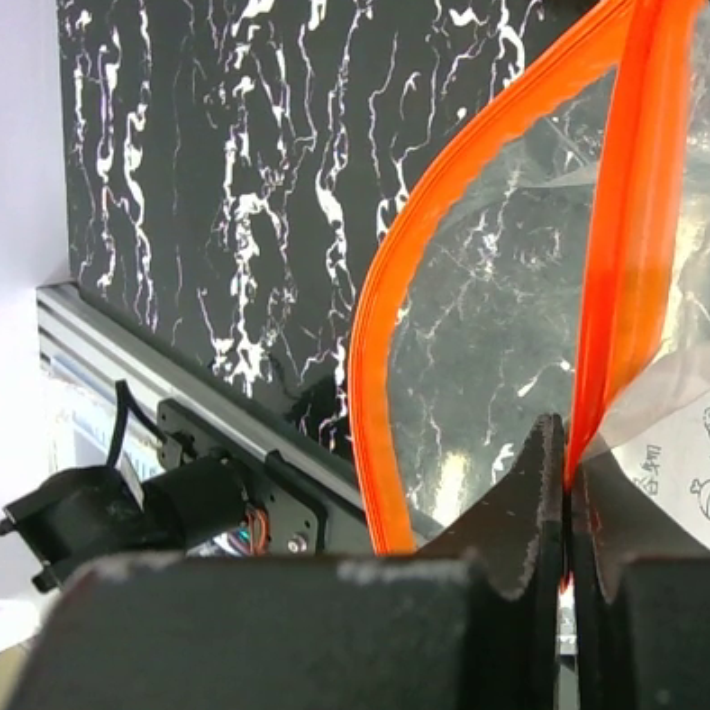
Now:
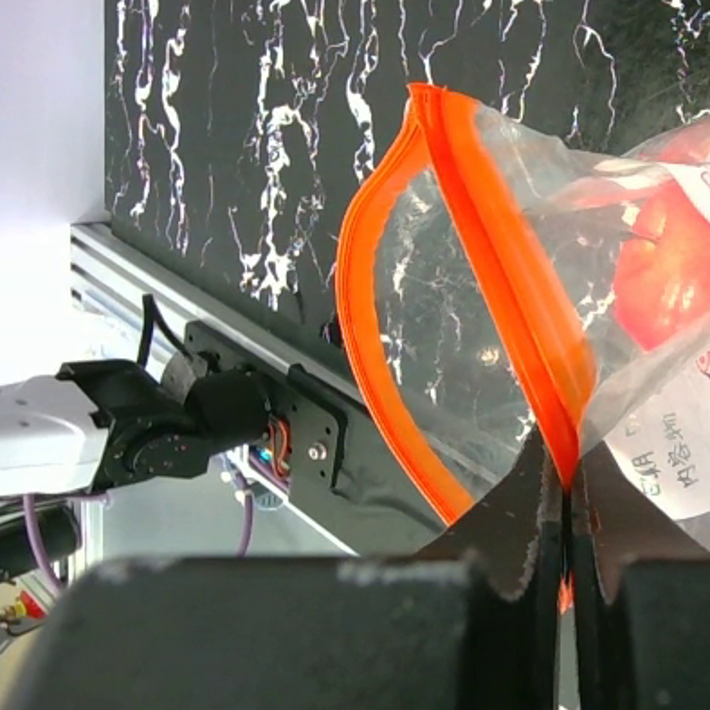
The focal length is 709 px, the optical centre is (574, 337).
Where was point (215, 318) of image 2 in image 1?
[189, 397]
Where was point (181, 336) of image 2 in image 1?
[153, 414]
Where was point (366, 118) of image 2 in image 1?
[337, 216]
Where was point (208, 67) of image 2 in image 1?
[171, 146]
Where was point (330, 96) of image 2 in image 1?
[299, 190]
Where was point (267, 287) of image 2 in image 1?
[240, 373]
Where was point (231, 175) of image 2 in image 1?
[199, 258]
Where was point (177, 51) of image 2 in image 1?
[138, 126]
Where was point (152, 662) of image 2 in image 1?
on the gripper
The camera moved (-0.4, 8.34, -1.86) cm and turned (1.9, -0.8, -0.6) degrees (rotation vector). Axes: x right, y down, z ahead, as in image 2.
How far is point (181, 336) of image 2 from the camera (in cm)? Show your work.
Match in image 1: (153, 414)
Lens distortion: small
Without the rotation = (153, 414) rotated by (-1.9, 0.8, 0.6) degrees = (164, 433)
Parallax in y = 433 - 336 = 97 px
Pixels from centre = 433 - 337 = 96 px
Depth = (focal length * move down - pixels from centre * move ahead) / parallax = (709 * 8.34 - 96 * (-1.86)) / 97 = (5913.06 - (-178.56)) / 97 = 6091.62 / 97 = 62.8 cm
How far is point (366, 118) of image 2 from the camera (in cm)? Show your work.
Match in image 1: (337, 216)
Lens distortion: small
Without the rotation = (337, 216) rotated by (-1.9, 0.8, 0.6) degrees = (350, 238)
Parallax in y = 238 - 118 = 120 px
Pixels from centre = 238 - 337 = -99 px
Depth = (focal length * move down - pixels from centre * move ahead) / parallax = (709 * 8.34 - (-99) * (-1.86)) / 120 = (5913.06 - 184.14) / 120 = 5728.92 / 120 = 47.7 cm
